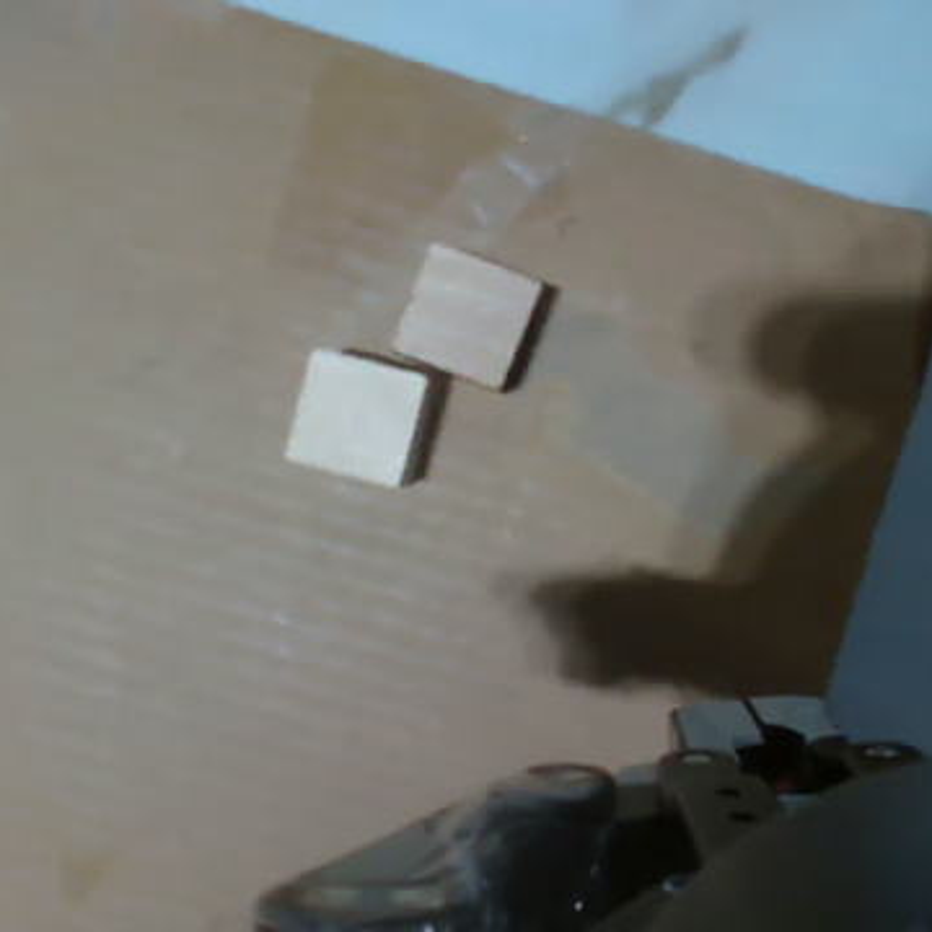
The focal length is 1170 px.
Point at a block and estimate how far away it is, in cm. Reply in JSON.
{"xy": [472, 301], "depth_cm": 29.6}
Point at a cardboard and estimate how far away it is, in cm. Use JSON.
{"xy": [151, 658], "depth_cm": 32.6}
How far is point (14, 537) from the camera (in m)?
0.33
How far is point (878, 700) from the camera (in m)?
0.33
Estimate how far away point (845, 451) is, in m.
0.33
